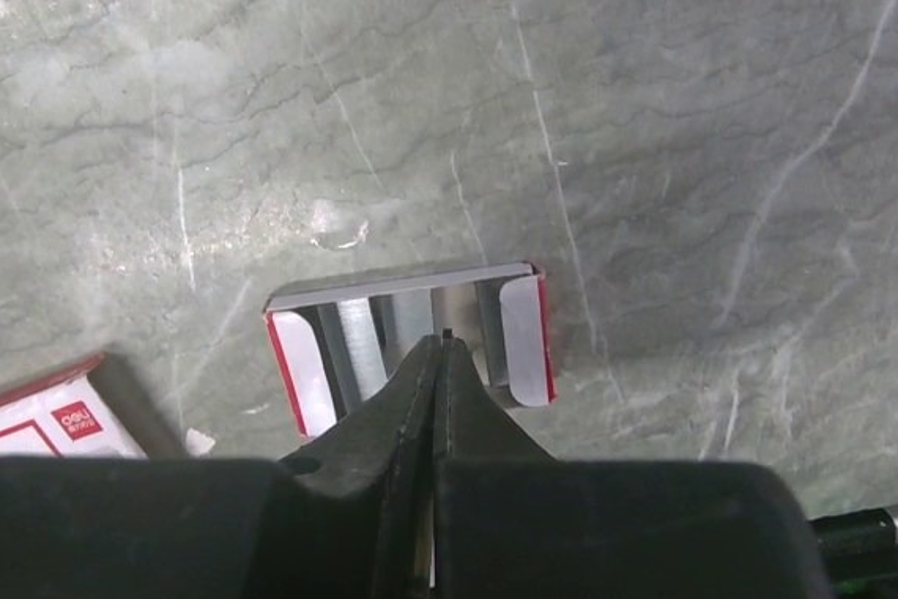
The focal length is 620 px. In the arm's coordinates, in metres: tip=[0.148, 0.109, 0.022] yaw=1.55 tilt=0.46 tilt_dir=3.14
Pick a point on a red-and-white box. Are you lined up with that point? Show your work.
Red-and-white box: at (54, 416)
Spot straight below the gripper: (444, 319)
Gap right in the picture: about -0.103 m
Gap up in the picture: about -0.021 m
Picture right, in the arm's axes = (cos(yaw), sin(yaw)) = (cos(1.55), sin(1.55)) = (0.021, 1.000)
Picture up, in the arm's axes = (-sin(yaw), cos(yaw)) = (-1.000, 0.021)
Move = gap right * picture right + gap up * picture up = -0.103 * (0.021, 1.000) + (-0.021) * (-1.000, 0.021) = (0.019, -0.103) m
New position = tip + move = (0.148, 0.109) + (0.019, -0.103) = (0.167, 0.006) m
Length of the move = sqrt(0.019^2 + (-0.103)^2) = 0.105 m
Lined up (within 0.02 m)? 0.105 >= 0.02, so no
